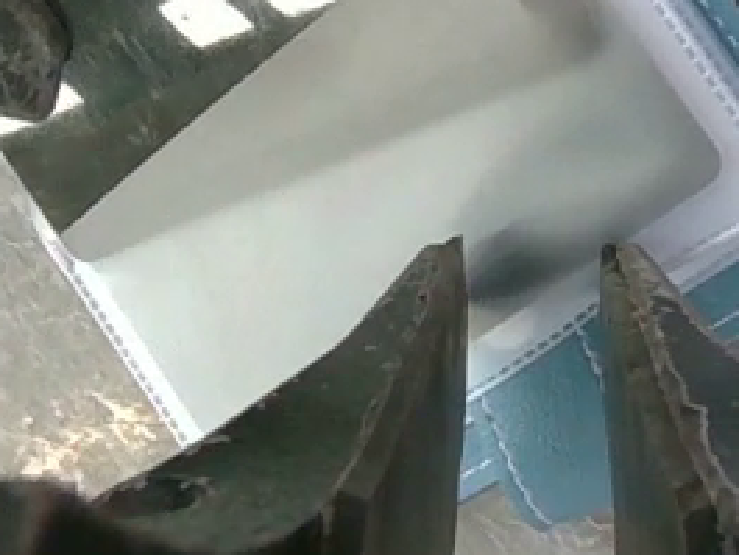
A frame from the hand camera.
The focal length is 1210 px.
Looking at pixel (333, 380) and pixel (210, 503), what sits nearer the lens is pixel (210, 503).
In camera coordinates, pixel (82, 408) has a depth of 8.2 in.
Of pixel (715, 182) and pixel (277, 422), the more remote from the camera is pixel (715, 182).
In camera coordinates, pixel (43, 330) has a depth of 8.1 in.
